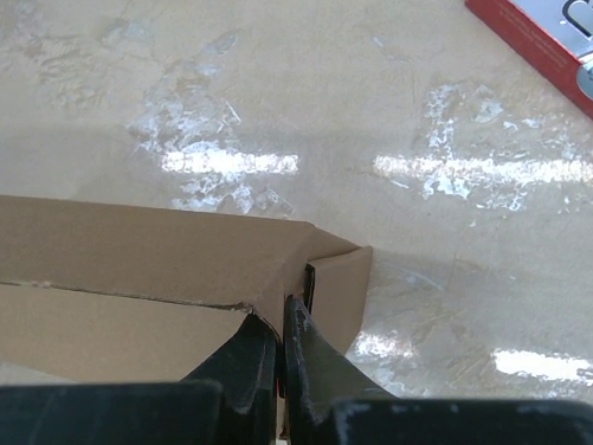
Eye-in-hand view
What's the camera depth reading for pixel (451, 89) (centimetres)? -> 31.4
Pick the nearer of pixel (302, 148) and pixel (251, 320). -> pixel (251, 320)
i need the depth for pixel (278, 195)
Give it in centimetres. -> 34.5
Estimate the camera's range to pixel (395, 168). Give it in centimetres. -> 32.3
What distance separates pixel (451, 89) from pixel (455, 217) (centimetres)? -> 8.4
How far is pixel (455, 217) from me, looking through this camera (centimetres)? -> 31.2
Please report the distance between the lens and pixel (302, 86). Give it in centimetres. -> 34.1
